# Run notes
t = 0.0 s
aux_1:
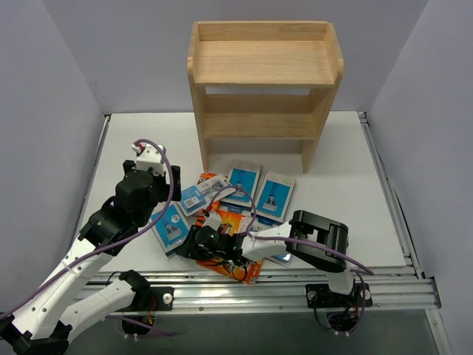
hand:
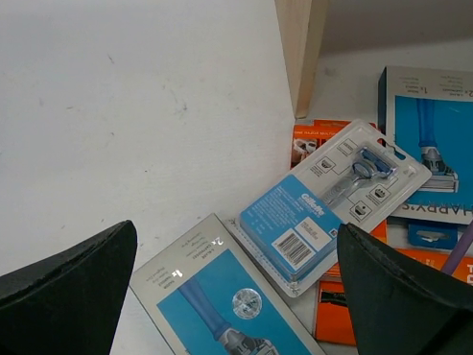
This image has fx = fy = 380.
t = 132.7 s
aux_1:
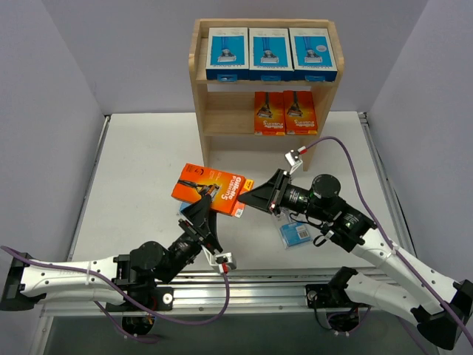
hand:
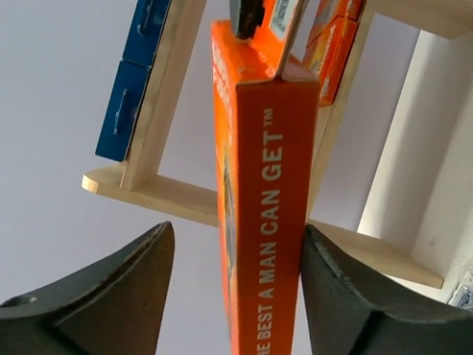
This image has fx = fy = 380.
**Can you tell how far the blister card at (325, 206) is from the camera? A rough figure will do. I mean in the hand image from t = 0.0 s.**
Maybe 360 millimeters.

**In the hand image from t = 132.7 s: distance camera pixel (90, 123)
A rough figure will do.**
It's roughly 719 millimeters from the lens.

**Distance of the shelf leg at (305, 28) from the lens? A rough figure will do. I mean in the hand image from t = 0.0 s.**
About 334 millimeters from the camera.

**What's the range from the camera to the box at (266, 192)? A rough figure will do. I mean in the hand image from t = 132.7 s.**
Its depth is about 116 millimeters.

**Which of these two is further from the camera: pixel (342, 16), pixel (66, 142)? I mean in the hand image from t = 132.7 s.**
Pixel (66, 142), by depth.

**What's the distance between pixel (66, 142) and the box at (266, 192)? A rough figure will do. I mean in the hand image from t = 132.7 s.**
691 millimeters or so.

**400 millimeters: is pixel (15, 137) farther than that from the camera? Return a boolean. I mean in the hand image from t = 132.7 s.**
true

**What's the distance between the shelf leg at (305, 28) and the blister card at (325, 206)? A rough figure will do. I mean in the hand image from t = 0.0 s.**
roughly 163 millimeters

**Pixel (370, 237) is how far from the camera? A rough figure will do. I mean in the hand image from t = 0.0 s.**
It's about 123 millimeters away.

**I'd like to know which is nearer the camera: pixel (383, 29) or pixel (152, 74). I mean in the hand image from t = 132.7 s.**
Closer: pixel (152, 74)

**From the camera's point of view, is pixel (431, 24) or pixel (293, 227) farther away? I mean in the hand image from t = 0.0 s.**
Probably pixel (431, 24).

